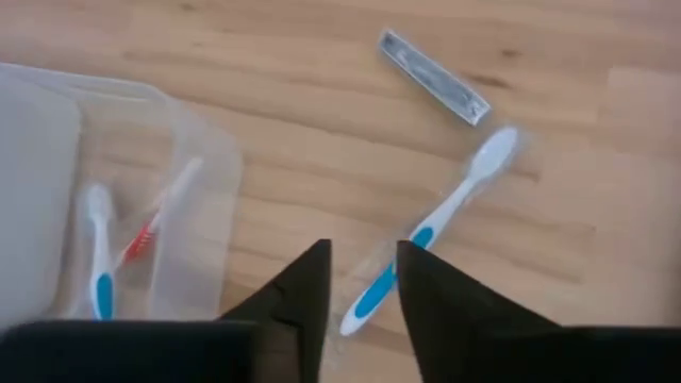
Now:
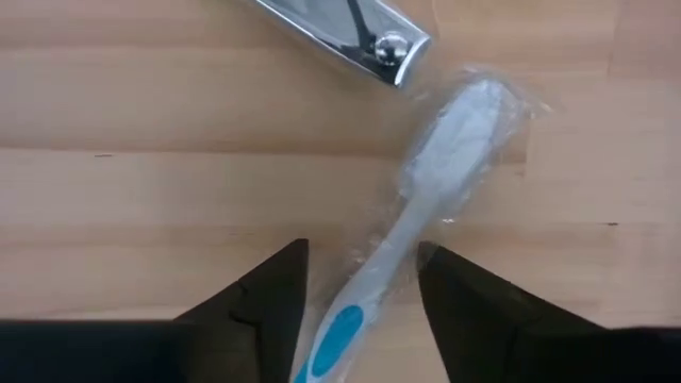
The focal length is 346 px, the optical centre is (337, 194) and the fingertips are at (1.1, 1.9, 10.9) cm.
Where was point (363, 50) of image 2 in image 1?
[461, 108]
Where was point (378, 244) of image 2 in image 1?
[446, 198]
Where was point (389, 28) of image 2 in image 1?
[474, 100]
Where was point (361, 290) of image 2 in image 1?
[434, 220]
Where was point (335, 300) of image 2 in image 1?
[419, 224]
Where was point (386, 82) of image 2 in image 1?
[469, 124]
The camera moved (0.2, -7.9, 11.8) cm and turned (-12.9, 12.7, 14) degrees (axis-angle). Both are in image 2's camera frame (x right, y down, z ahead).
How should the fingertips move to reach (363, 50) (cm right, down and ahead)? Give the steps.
Same point in image 1: (461, 108)
Lens distortion: small
Corrected for the turn = (461, 108) rotated by (12.9, -12.7, -14) degrees = (353, 5)
Parallax in y = 5 − 50 = -45 px
Pixels from centre = 5 − 194 = -189 px
Depth = (focal length × move down − pixels from centre × move ahead) ÷ parallax = (346 × (-7.9) − (-189) × 11.8) ÷ (-45) = (-2733.4 − (-2230.2)) ÷ (-45) = -503.2 ÷ (-45) = 11.2 cm
Right of the camera = (x − centre x) × depth ÷ focal length = (363 − 337) × 11.2 ÷ 346 = 0.8 cm
Down from the camera = (y − centre y) × depth ÷ focal length = (50 − 194) × 11.2 ÷ 346 = -4.7 cm
Offset = (right, down, depth) − fingertips = (0.8, -4.7, 11.2) − (1.1, 1.9, 10.9) = (-0.3, -6.6, 0.3) cm
Between the fingers? no
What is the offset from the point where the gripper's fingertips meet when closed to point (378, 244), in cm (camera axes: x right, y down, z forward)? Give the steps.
Same point in image 1: (446, 198)
Lens distortion: small
Corrected for the turn = (446, 198) rotated by (12.9, -12.7, -14) degrees = (357, 104)
Parallax in y = 104 − 244 = -140 px
Pixels from centre = 104 − 194 = -90 px
Depth = (focal length × move down − pixels from centre × move ahead) ÷ parallax = (346 × (-7.9) − (-90) × 11.8) ÷ (-140) = (-2733.4 − (-1062)) ÷ (-140) = -1671.4 ÷ (-140) = 11.9 cm
Right of the camera = (x − centre x) × depth ÷ focal length = (378 − 337) × 11.9 ÷ 346 = 1.4 cm
Down from the camera = (y − centre y) × depth ÷ focal length = (244 − 194) × 11.9 ÷ 346 = 1.7 cm
Offset = (right, down, depth) − fingertips = (1.4, 1.7, 11.9) − (1.1, 1.9, 10.9) = (0.3, -0.2, 1.0) cm
Between the fingers? maybe
